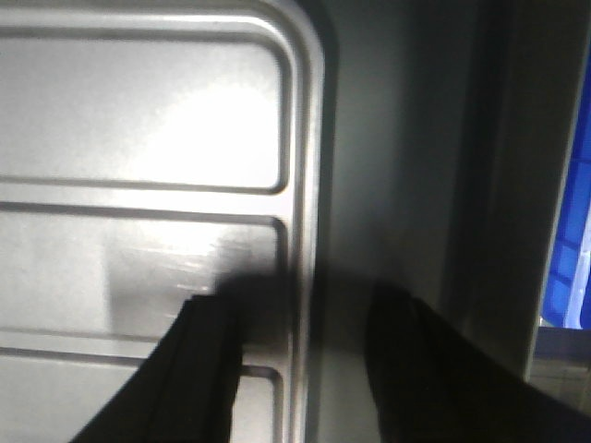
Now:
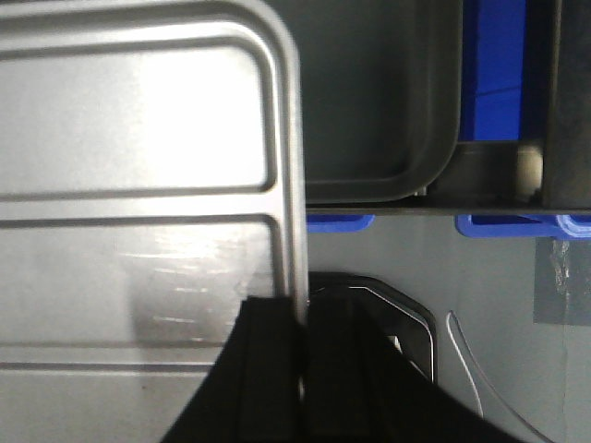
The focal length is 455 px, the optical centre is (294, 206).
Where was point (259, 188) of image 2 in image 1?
[270, 190]
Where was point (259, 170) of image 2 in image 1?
[272, 173]
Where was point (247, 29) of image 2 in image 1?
[270, 27]
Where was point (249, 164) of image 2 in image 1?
[262, 166]
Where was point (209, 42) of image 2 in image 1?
[227, 37]
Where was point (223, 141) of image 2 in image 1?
[235, 141]
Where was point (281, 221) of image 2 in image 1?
[289, 225]
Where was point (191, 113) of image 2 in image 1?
[204, 110]
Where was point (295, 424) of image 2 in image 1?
on the gripper
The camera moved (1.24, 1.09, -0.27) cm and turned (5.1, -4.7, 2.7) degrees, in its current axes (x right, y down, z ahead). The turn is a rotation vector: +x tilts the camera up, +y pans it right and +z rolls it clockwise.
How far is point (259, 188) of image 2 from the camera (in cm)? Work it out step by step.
Match in image 1: (270, 190)
Lens distortion: small
With the camera's turn undone = (270, 190) rotated by (-5.1, 4.7, -2.7) degrees = (308, 231)
Disparity in x = 308 − 259 = 49 px
Pixels from centre = 308 − 294 = 14 px
Depth = (focal length × move right − pixels from centre × move ahead) ÷ disparity = (455 × 1.24 − 14 × (-0.27)) ÷ 49 = (564.2 − (-3.78)) ÷ 49 = 567.98 ÷ 49 = 11.6 cm
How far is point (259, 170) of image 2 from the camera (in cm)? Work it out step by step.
Match in image 1: (272, 173)
Lens distortion: small
With the camera's turn undone = (272, 173) rotated by (-5.1, 4.7, -2.7) degrees = (309, 214)
Disparity in x = 309 − 259 = 50 px
Pixels from centre = 309 − 294 = 15 px
Depth = (focal length × move right − pixels from centre × move ahead) ÷ disparity = (455 × 1.24 − 15 × (-0.27)) ÷ 50 = (564.2 − (-4.05)) ÷ 50 = 568.25 ÷ 50 = 11.4 cm
